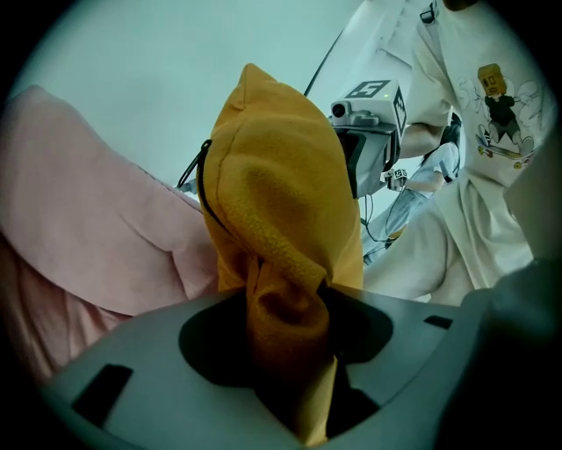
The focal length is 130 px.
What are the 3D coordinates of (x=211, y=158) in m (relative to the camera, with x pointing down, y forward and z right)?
(-0.036, 0.065, -0.040)

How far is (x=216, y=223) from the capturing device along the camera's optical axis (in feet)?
0.233

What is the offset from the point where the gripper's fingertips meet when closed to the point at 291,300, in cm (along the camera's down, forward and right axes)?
(-1.4, -4.7, -0.4)

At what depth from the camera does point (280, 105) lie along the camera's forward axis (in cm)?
7.1

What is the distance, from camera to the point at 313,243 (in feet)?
0.226

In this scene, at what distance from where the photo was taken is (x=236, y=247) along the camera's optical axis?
0.074 metres

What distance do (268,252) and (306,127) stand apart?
0.074 meters

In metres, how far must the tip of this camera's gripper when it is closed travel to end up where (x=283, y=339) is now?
0.054

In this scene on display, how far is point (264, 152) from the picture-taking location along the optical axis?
0.206ft

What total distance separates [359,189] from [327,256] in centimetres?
5.7

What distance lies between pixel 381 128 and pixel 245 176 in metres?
0.151

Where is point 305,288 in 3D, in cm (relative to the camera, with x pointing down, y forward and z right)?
(3.3, 6.2, 1.1)

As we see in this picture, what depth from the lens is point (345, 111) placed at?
0.127 meters

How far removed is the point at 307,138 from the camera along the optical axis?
0.068 m

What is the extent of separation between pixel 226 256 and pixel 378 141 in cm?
15.6

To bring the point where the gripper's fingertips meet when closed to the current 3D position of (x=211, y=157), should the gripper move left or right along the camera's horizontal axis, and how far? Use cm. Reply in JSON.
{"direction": "left", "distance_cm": 4.8}

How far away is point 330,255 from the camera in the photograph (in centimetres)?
7.4

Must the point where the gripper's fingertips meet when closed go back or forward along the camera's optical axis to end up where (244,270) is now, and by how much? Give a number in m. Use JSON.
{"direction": "back", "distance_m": 0.032}

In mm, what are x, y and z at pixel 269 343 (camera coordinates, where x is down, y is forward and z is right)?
(66, 58, -8)

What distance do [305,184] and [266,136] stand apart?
0.109 feet

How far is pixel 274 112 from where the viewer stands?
6.9cm

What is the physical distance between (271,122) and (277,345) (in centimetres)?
12.5
